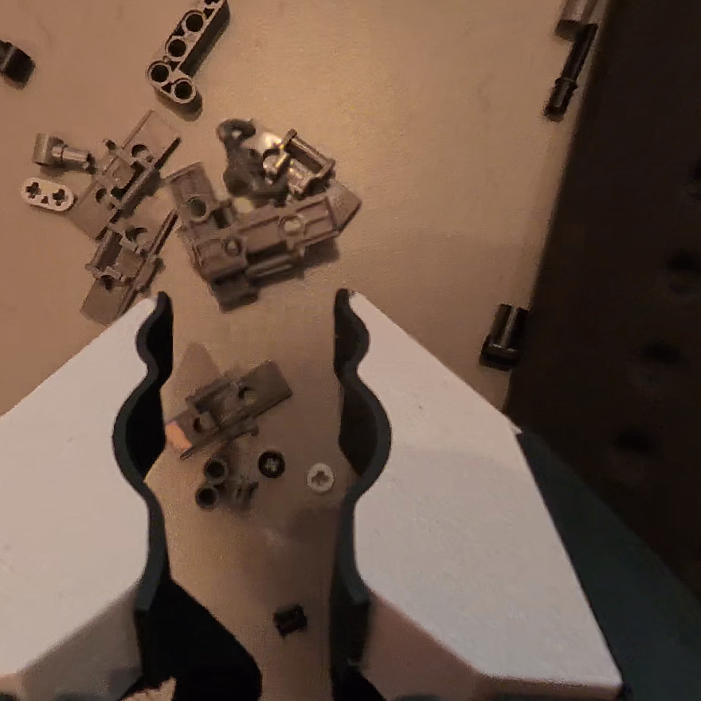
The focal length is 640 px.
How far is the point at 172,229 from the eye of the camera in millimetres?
179

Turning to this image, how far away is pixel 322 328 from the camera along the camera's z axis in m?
0.182

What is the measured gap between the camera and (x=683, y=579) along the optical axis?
166 millimetres

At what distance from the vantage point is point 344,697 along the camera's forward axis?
18.3 cm

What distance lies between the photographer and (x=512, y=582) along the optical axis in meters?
0.074

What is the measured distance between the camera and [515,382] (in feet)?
0.580

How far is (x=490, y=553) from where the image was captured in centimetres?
7.8

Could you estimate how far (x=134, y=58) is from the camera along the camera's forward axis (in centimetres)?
17.7

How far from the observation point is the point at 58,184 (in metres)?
0.173
